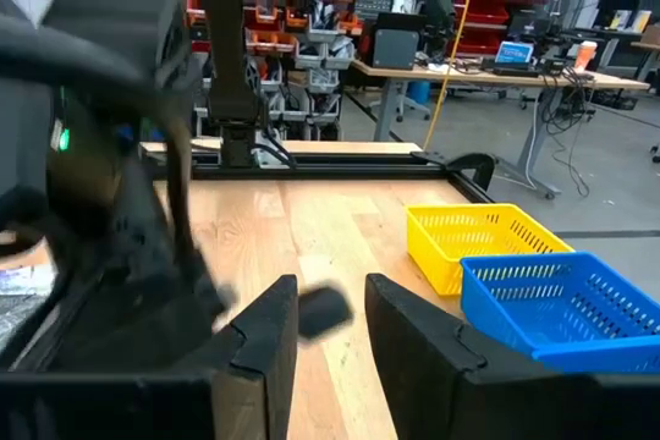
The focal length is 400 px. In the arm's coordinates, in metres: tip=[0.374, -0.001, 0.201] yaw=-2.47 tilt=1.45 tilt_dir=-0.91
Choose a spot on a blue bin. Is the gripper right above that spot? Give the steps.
Blue bin: at (551, 303)
Where the gripper would land: below the image
Gap right in the image: about 0.274 m
Gap up in the image: about 0.241 m
Image right, in the arm's axes = (cos(yaw), sin(yaw)) = (cos(-2.47), sin(-2.47)) = (-0.783, -0.622)
Image up, in the arm's axes = (-sin(yaw), cos(yaw)) = (0.622, -0.783)
Move = gap right * image right + gap up * image up = 0.274 * (-0.783, -0.622) + 0.241 * (0.622, -0.783) = (-0.065, -0.359) m
Target = tip + move = (0.374, -0.001) + (-0.065, -0.359) = (0.309, -0.360) m
Length of the move = sqrt((-0.065)^2 + (-0.359)^2) = 0.365 m
Lined up (within 0.02 m)? 0.365 >= 0.02, so no
